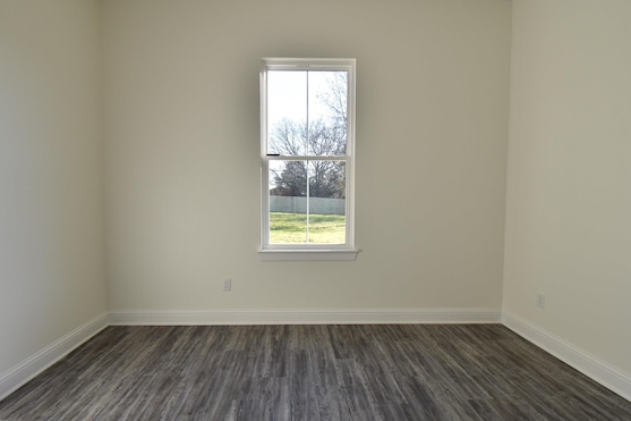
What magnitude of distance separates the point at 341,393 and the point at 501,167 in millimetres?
2488

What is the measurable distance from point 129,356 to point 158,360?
246 millimetres

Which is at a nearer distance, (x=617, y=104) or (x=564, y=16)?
(x=617, y=104)

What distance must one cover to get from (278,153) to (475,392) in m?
2.39

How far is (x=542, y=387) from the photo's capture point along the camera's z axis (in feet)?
7.20

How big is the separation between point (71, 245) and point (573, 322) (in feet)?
12.6

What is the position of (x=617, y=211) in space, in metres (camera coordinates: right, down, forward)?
(1.90, 0.01, 2.23)

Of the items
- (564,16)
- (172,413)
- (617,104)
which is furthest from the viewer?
(564,16)

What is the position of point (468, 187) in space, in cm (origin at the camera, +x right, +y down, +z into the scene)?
(142, -21, 326)

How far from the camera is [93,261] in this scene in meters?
2.91

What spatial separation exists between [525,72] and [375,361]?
8.98 feet

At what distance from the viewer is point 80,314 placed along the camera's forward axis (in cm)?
273

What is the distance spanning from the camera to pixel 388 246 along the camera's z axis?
324cm

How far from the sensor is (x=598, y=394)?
2.13m

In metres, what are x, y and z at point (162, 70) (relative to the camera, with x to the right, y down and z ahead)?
(-1.37, -1.24, 3.07)

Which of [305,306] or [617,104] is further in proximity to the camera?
[305,306]

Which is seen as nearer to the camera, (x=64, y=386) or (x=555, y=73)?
(x=64, y=386)

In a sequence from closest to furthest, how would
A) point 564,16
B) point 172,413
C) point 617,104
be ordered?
1. point 172,413
2. point 617,104
3. point 564,16

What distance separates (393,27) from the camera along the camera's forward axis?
3180mm

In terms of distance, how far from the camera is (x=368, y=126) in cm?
320

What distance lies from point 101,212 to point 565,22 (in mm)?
4075

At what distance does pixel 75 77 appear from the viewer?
2699mm

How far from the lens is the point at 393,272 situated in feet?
10.7
